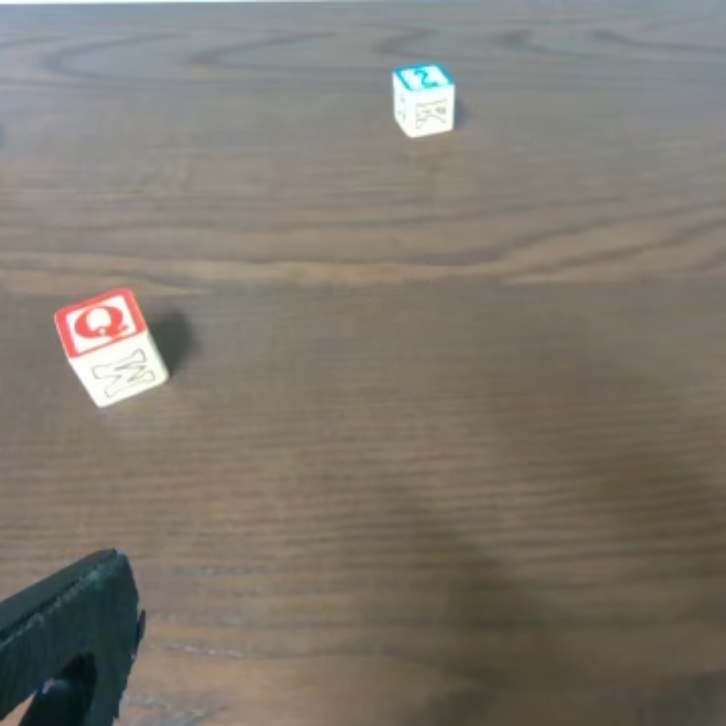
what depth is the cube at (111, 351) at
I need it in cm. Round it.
25 cm
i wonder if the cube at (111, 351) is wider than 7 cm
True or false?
False
